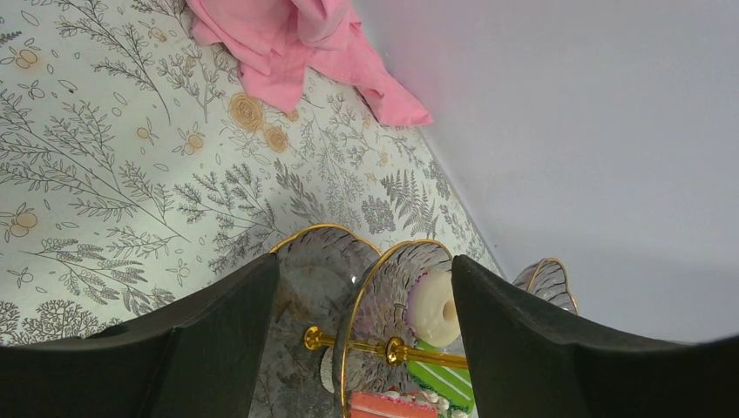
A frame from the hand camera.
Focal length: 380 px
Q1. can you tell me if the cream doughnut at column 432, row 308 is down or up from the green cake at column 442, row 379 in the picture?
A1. Up

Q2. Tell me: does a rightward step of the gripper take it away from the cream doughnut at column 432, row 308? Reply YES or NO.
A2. NO

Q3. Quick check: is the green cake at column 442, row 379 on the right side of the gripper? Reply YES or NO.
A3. YES

